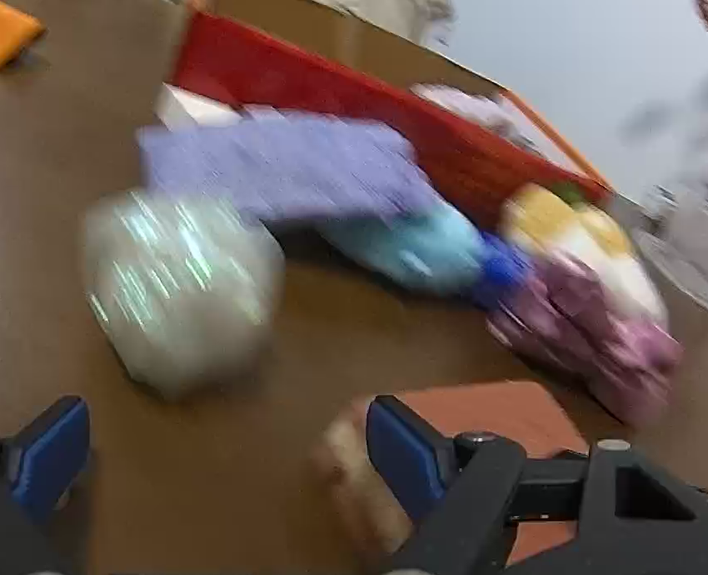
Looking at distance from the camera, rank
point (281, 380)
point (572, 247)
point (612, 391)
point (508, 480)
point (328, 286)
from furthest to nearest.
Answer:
point (572, 247), point (612, 391), point (328, 286), point (281, 380), point (508, 480)

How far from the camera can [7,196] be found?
0.749ft

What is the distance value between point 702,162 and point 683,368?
645mm

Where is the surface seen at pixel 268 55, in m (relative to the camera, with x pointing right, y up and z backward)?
(-0.047, 0.136, -0.344)

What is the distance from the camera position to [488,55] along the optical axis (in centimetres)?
166.3

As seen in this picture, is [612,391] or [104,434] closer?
[104,434]

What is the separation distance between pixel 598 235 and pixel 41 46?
404mm

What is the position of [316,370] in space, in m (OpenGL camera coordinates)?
(-0.014, -0.032, -0.242)

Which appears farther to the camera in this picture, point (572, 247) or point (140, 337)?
point (572, 247)

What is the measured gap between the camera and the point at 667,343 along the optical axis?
32.6 centimetres

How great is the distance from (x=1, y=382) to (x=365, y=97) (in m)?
0.28

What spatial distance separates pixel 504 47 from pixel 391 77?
1163 mm

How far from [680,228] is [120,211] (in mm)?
647

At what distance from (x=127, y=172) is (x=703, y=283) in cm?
63.1

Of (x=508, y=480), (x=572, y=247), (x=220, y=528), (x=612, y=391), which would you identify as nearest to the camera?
(x=508, y=480)

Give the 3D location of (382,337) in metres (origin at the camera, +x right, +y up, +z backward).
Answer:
(0.013, -0.023, -0.281)

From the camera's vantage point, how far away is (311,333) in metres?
0.26

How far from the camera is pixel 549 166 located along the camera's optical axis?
1.378 feet

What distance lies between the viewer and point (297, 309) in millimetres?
266

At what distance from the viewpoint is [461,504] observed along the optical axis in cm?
8.5

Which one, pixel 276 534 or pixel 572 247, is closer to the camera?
pixel 276 534

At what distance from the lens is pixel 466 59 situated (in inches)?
69.70

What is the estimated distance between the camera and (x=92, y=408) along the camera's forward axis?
17.5 cm
